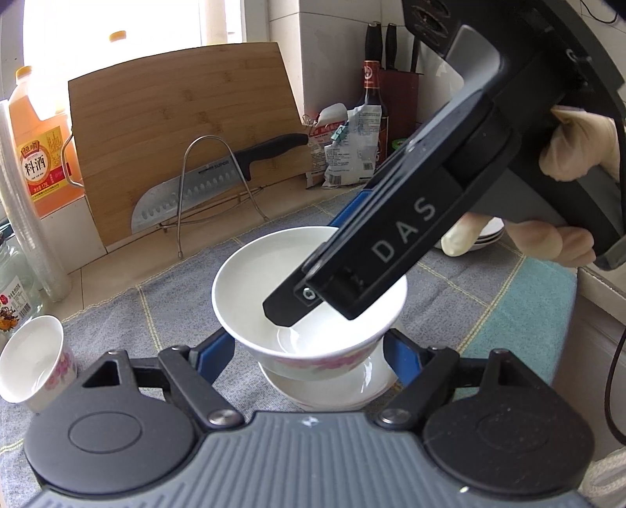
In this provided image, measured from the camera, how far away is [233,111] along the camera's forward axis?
38.4 centimetres

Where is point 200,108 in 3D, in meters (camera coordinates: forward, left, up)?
(0.355, 0.157, 0.222)

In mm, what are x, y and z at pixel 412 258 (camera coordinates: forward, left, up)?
(65, -24, 1)

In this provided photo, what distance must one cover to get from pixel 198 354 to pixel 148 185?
0.314 meters

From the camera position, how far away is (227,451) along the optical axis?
0.047m

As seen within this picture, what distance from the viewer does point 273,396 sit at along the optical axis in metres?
0.218

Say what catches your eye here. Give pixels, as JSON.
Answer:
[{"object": "plain white bowl", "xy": [344, 395]}]

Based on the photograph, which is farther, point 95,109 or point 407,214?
point 95,109

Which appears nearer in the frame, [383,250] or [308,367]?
[383,250]

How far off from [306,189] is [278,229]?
149 millimetres

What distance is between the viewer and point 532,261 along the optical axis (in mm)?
337

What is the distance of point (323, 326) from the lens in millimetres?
177

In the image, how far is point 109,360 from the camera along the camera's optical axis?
3.12 inches

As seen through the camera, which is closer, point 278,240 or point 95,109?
point 278,240

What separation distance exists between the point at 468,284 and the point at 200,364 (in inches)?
12.25

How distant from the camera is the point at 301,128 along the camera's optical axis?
1.487 feet

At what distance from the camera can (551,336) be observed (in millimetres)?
234

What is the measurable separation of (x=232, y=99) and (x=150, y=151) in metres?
0.147
